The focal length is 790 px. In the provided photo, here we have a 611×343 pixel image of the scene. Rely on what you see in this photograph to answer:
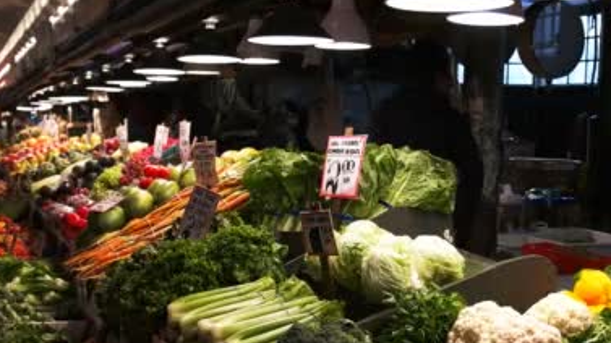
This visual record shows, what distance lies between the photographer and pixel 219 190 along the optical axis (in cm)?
483

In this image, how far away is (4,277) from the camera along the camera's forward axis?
5928 millimetres

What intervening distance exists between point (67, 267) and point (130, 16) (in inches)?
90.2

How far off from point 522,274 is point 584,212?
12901mm

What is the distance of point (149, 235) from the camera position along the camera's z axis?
488 cm

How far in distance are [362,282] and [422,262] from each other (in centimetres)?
27

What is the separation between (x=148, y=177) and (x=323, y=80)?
3.82m

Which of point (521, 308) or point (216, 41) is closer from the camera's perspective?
point (521, 308)

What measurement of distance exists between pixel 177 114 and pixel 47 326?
1022cm

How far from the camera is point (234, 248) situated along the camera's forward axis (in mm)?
3362

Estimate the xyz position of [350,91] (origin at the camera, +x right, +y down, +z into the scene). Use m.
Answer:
(0.61, -1.07, 10.51)

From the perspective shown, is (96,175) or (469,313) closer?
(469,313)

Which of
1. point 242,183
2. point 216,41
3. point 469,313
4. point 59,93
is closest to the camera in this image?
point 469,313

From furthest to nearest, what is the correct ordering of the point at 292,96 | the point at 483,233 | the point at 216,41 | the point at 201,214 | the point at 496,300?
the point at 292,96 → the point at 483,233 → the point at 216,41 → the point at 201,214 → the point at 496,300

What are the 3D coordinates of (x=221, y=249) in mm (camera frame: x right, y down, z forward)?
(-359, 336, 3381)

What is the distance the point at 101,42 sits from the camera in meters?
7.78

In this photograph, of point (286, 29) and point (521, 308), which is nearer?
point (521, 308)

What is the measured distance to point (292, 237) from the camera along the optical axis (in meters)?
3.91

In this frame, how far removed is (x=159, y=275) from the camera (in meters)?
3.30

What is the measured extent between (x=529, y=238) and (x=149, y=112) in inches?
400

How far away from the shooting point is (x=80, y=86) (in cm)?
1311

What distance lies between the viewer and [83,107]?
25.7m

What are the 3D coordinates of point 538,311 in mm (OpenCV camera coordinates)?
(719, 432, 2410)
